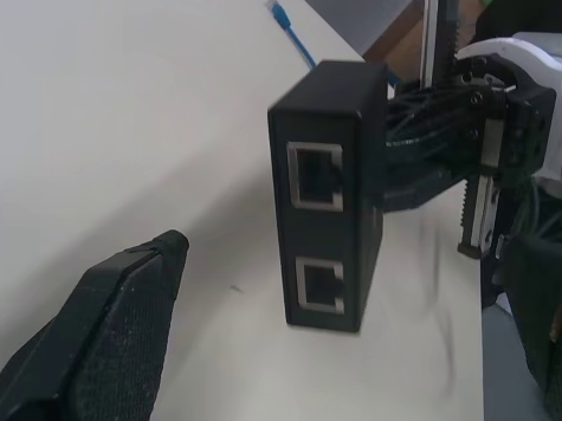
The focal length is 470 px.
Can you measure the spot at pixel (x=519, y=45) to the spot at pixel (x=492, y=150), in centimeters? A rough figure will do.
Somewhere around 4 cm.
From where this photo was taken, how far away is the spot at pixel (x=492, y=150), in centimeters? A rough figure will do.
Approximately 16 cm.
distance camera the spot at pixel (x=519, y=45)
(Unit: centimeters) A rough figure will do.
Its depth is about 17 cm.
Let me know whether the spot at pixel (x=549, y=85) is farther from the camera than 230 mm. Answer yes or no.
No
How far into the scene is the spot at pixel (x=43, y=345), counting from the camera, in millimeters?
Approximately 62 mm.
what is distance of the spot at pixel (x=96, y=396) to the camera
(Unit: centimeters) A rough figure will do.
The spot at pixel (x=96, y=396) sits about 6 cm away.
